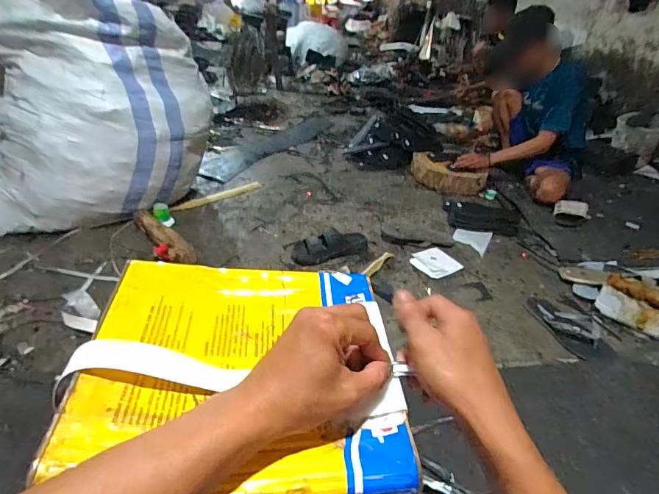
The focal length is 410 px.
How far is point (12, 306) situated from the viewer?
3.193 feet

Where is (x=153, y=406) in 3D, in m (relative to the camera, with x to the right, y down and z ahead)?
(-0.134, 0.121, 0.311)

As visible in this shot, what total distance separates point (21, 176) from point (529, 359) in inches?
56.41

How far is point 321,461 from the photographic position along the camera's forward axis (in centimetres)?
29.9

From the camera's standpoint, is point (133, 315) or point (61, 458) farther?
point (133, 315)

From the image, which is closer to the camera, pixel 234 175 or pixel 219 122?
pixel 234 175

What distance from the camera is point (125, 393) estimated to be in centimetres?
30.9

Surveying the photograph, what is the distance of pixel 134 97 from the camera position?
1128mm

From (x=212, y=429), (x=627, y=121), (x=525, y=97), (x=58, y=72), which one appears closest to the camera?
(x=212, y=429)

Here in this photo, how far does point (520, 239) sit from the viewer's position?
4.921ft

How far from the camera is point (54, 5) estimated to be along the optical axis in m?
0.982

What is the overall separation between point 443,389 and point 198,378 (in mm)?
197

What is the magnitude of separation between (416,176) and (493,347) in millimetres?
949

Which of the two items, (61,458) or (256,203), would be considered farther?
(256,203)

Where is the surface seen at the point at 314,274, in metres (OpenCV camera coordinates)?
(-0.017, 0.031, 0.459)

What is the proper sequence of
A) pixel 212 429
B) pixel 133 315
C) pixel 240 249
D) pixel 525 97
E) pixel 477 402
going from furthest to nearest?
pixel 525 97, pixel 240 249, pixel 133 315, pixel 477 402, pixel 212 429

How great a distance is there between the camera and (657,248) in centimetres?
147.0

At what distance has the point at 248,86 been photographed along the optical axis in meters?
2.719

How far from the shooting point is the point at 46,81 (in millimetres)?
1060

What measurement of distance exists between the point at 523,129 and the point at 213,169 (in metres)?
1.390

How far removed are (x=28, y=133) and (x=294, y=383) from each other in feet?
3.788

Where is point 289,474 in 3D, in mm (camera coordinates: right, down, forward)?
(-28, 161, 288)

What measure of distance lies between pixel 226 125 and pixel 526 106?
4.893 feet
